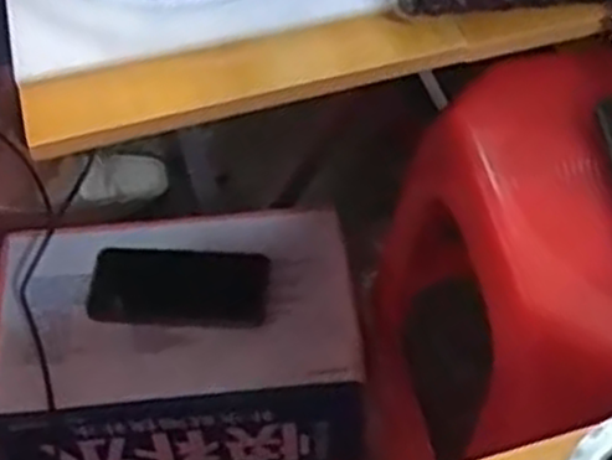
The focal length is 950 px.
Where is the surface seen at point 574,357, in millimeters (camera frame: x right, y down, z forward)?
(157, 74, 563)

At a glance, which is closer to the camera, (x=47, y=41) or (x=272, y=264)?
(x=47, y=41)

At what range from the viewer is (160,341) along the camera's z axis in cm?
85.3

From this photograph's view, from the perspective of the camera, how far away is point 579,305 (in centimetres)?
57.9

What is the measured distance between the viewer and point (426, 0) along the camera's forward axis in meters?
0.625

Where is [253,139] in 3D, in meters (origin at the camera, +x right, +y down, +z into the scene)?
(-0.061, -0.106, 1.096)

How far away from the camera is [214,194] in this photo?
115.3cm

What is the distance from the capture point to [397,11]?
0.641 meters

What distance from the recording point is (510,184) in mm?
637

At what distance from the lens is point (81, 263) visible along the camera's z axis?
89.3 cm

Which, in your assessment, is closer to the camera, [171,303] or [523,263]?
[523,263]

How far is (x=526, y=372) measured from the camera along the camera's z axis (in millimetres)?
572

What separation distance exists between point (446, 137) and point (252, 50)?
5.95 inches

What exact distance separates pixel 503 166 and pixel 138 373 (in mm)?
375

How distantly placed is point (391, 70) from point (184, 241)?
345 mm

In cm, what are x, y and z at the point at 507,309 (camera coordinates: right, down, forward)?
(12.4, 4.9, 59.1)

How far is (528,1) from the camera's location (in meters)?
0.634

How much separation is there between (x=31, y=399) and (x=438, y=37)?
46.3 cm

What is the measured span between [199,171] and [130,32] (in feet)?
1.614

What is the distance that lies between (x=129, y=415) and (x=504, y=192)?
0.389m
